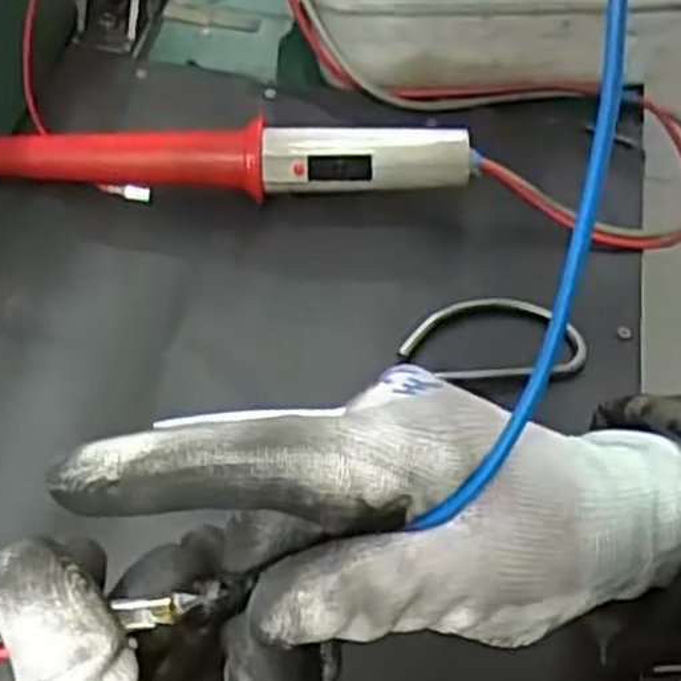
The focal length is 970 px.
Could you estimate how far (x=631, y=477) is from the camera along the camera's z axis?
0.28m

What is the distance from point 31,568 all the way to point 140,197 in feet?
1.06

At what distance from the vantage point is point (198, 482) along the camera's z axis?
222mm

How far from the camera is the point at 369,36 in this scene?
540 millimetres

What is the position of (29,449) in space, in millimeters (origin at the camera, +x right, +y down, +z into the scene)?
(-136, 48, 422)

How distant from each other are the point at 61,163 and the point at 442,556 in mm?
346

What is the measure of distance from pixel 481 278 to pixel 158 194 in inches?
6.82

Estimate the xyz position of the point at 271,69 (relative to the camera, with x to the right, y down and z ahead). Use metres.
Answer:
(-0.041, -0.159, 0.584)

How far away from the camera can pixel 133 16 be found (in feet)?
1.93

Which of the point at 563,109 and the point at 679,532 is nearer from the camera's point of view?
the point at 679,532

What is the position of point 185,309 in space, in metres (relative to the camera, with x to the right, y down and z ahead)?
(-0.076, -0.015, 0.476)

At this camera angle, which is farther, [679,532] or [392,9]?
[392,9]

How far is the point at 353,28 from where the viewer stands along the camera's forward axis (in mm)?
535

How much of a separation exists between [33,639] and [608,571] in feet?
0.48

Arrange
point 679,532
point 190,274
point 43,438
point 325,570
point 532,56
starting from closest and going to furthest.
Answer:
point 325,570 < point 679,532 < point 43,438 < point 190,274 < point 532,56

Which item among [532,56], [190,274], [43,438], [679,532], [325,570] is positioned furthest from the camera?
[532,56]

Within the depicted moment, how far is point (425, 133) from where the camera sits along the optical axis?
0.50 m

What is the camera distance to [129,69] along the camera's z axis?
0.58 metres

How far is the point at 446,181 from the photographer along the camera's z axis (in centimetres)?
49.6

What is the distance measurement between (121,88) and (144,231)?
12.4cm

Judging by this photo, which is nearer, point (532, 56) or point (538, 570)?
point (538, 570)

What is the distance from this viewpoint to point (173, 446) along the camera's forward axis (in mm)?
221

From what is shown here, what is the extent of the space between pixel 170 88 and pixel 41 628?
1.390 feet
